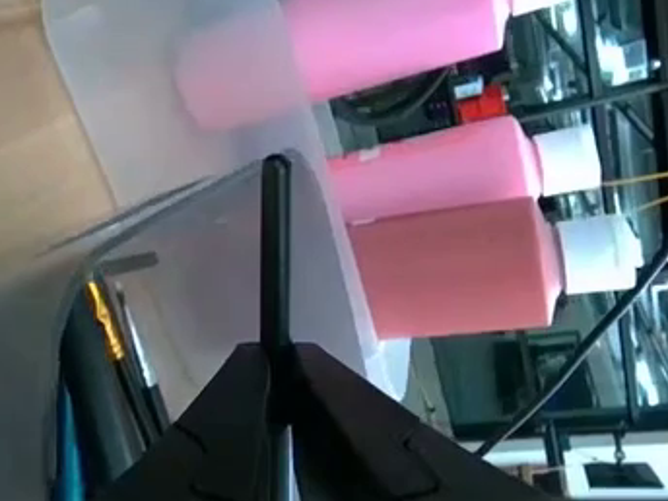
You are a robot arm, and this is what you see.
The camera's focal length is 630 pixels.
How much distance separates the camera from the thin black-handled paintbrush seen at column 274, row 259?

~104 millimeters

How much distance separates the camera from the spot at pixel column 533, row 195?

~268 millimeters

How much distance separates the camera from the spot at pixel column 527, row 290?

~236 millimeters

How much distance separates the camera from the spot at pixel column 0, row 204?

~171 millimeters

